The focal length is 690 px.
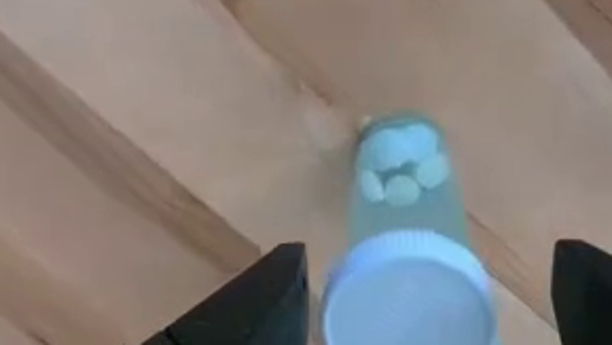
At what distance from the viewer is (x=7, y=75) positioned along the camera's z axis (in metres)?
0.158

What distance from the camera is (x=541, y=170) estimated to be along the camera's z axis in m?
0.155

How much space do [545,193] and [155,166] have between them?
92 mm

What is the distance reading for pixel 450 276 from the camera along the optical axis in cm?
9.8

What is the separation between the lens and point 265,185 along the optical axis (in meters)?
0.164

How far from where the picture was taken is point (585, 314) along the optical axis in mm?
89

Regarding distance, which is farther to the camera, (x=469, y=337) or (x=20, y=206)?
(x=20, y=206)

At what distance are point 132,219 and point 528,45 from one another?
101 mm

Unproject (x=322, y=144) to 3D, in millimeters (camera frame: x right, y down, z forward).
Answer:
(4, -6, 158)

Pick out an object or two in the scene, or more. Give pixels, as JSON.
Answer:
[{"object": "clear greenish bottle", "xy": [411, 267]}]

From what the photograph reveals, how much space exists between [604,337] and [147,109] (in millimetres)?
110

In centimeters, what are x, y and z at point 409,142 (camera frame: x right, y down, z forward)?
(2.3, -0.6, 14.5)

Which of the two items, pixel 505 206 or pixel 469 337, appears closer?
pixel 469 337

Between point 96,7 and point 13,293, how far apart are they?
8.0cm

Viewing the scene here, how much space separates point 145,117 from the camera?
15.9 centimetres

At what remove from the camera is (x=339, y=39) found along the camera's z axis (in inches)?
5.79

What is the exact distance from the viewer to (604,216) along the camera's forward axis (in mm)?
158
